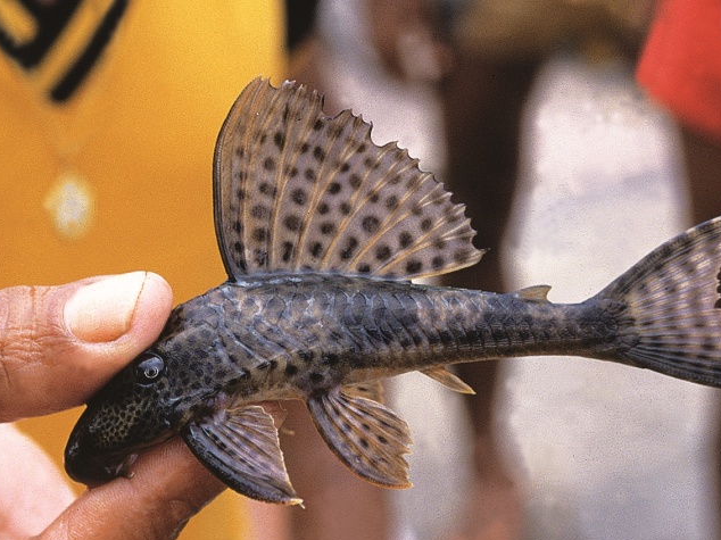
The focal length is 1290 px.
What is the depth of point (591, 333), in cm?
31.7
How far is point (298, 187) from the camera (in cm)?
33.6
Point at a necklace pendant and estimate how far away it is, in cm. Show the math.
Location: (71, 206)
Edge pixels: (68, 172), (73, 239)
Size in the image = √((73 − 68)² + (239 − 172)²) = 67 px
True size ≈ 2.3 cm
Distance from the camera = focal length × true size / size in the image = 1290 × 2.3 / 67 = 44.3 cm
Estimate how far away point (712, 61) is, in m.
0.438
